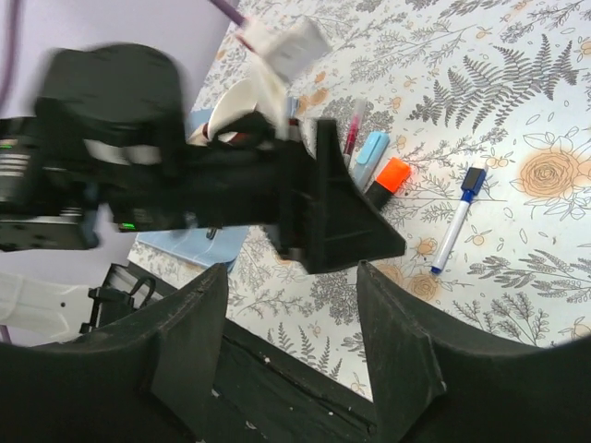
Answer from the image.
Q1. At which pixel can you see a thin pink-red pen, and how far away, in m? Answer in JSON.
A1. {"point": [354, 129], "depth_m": 0.459}

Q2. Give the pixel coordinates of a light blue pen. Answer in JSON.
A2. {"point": [370, 152]}

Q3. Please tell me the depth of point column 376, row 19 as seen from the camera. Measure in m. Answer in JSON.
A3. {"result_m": 0.516}

